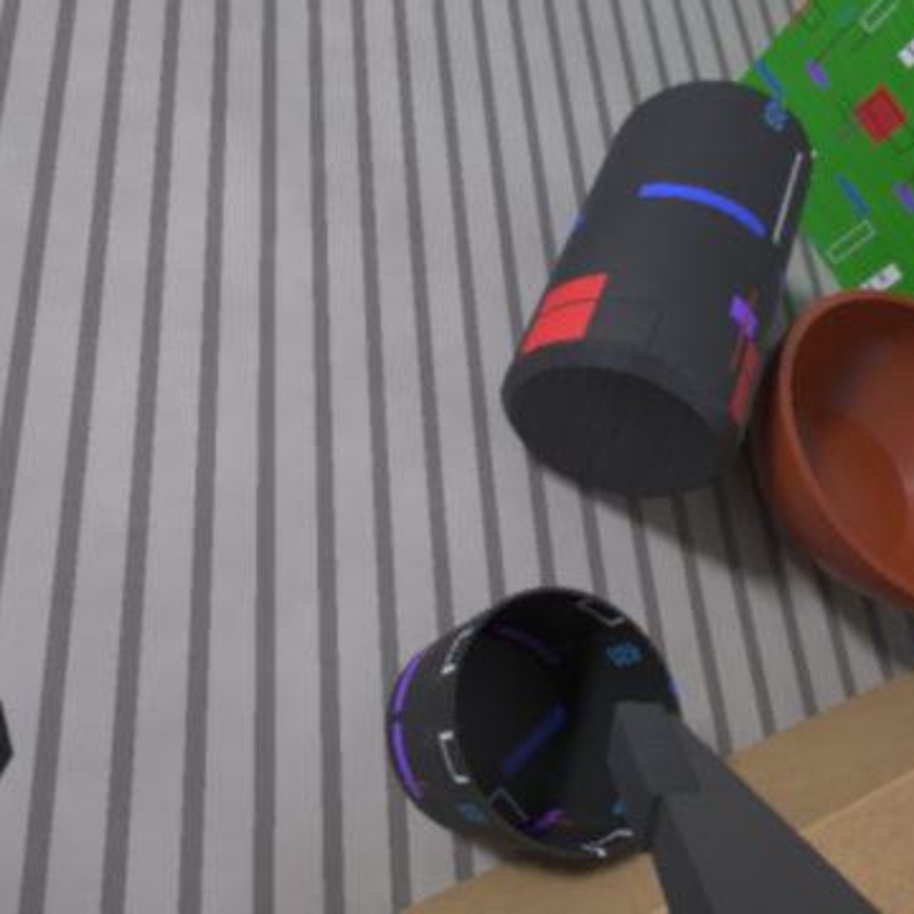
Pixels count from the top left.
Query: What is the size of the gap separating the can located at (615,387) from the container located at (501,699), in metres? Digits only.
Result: 0.053
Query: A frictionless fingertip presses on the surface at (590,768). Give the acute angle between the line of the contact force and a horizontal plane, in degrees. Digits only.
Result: 2
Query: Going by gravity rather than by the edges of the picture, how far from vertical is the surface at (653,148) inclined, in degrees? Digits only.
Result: 39
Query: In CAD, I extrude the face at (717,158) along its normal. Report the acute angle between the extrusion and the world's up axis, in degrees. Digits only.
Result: 17
